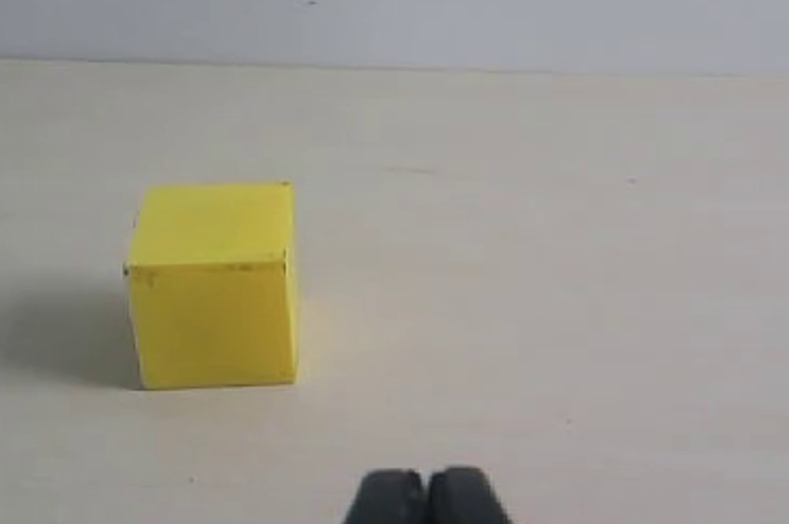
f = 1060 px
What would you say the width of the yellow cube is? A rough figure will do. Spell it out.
six centimetres
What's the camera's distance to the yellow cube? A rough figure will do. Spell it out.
thirty-seven centimetres
